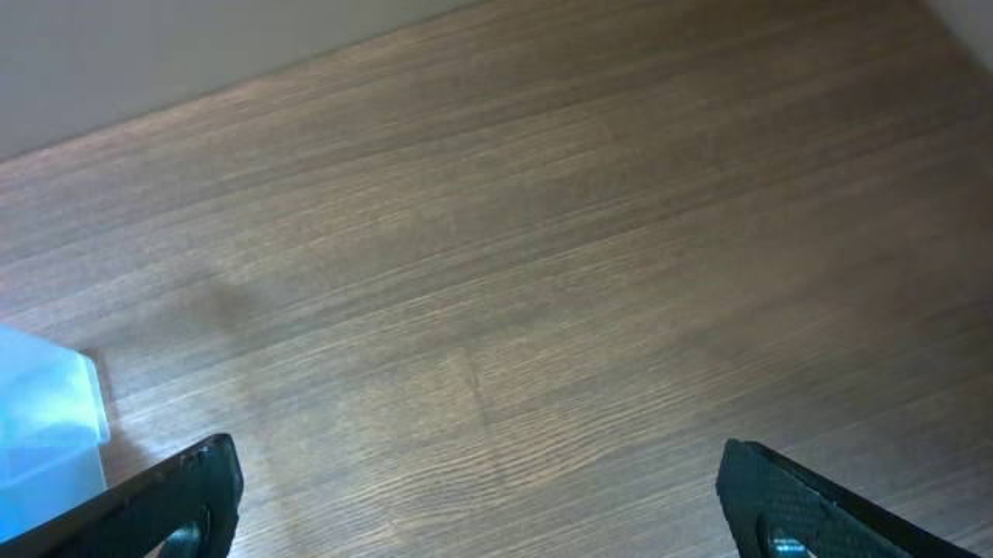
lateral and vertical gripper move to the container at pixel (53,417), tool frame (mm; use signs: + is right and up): [-268, -133]
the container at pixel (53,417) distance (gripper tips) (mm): 342
